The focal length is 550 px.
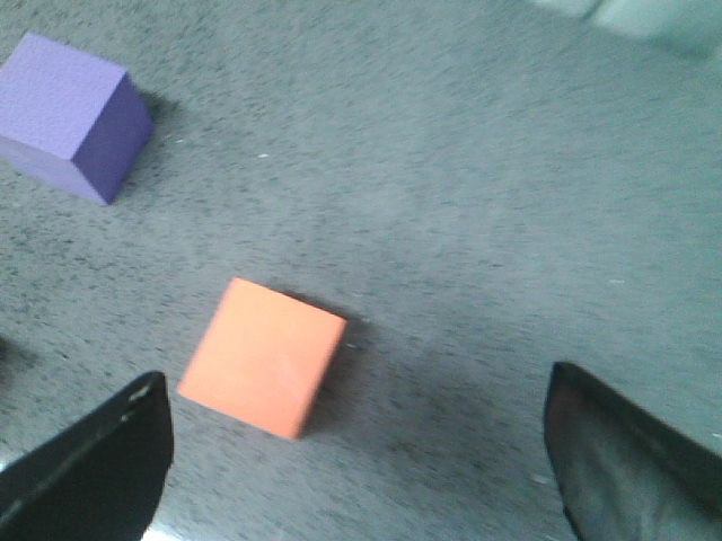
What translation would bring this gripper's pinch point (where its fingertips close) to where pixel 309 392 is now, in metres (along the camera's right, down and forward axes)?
(-0.025, 0.032, 0.146)

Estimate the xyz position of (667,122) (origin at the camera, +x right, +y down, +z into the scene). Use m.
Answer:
(0.225, -0.098, 0.407)

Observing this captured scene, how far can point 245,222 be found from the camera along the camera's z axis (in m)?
0.35

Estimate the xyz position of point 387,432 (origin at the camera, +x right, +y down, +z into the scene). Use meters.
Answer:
(0.017, 0.100, 0.318)

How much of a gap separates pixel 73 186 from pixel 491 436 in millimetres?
284

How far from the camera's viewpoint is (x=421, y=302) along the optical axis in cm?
34.5

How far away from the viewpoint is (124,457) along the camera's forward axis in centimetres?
9.2

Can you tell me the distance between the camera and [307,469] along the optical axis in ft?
1.01

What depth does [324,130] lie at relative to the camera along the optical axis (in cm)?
37.8

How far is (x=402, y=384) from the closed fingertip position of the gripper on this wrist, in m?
0.22

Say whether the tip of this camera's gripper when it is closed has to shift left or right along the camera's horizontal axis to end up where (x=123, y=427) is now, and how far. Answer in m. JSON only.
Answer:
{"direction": "left", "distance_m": 0.041}

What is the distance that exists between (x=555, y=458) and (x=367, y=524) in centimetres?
21.9

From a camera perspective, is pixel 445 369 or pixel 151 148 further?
pixel 151 148

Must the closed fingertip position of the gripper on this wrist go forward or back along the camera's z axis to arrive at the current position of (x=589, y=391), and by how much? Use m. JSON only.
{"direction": "back", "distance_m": 0.019}

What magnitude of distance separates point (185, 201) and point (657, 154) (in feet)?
1.07

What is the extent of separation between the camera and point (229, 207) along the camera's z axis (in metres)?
0.35

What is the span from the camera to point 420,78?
39.9 cm

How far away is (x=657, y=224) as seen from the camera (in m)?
0.38

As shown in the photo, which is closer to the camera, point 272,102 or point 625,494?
point 625,494

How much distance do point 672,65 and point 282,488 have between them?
1.336 ft

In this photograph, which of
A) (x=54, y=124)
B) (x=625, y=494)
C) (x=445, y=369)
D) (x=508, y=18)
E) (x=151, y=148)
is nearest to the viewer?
(x=625, y=494)

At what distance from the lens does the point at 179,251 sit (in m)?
0.34

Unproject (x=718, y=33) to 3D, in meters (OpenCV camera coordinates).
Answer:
(0.271, -0.168, 0.419)

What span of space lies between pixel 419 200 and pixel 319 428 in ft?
0.52

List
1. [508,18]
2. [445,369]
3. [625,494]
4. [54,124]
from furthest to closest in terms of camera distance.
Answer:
[508,18], [445,369], [54,124], [625,494]

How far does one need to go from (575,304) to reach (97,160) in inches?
11.76

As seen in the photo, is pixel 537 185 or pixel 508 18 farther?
pixel 508 18
